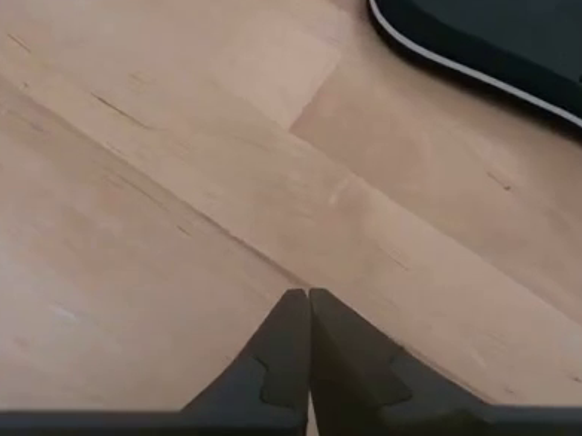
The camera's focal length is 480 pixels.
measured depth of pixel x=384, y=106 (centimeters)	19.2
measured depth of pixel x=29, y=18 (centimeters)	16.9
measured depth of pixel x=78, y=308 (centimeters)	13.7
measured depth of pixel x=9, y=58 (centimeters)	16.1
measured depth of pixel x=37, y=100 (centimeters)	15.8
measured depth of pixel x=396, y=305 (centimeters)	16.1
